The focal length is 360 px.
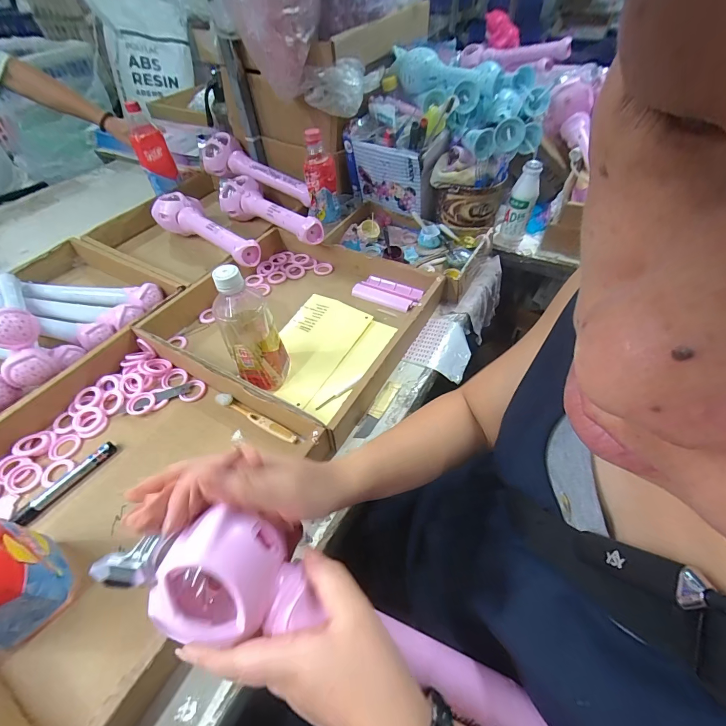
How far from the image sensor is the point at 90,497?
16.85 inches

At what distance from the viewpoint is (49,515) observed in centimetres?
41.2

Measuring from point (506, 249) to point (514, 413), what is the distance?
0.545 metres

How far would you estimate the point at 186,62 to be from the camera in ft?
4.810

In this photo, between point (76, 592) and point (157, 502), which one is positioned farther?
point (76, 592)

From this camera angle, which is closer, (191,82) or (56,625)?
(56,625)

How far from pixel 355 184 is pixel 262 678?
0.834 metres

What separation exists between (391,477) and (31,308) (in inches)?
27.90

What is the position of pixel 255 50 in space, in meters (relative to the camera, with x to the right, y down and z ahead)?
(-0.179, -0.521, 0.594)

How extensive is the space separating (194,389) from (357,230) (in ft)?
1.508

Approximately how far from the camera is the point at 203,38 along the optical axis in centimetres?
70.5

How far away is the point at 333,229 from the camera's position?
29.04 inches

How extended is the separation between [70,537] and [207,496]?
1.023 feet

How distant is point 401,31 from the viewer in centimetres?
77.8

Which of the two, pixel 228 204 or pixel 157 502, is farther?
pixel 228 204

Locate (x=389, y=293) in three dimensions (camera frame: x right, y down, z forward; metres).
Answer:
(0.048, -0.126, 0.650)

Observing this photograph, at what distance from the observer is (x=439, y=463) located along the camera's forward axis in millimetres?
346

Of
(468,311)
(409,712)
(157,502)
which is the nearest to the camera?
(409,712)

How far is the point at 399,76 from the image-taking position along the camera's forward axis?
74.2cm

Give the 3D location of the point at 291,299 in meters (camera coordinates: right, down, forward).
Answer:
(-0.132, -0.118, 0.659)

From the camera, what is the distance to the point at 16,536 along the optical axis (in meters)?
0.333

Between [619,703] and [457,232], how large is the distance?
714 millimetres

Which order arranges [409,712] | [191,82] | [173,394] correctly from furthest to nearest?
[191,82] → [173,394] → [409,712]
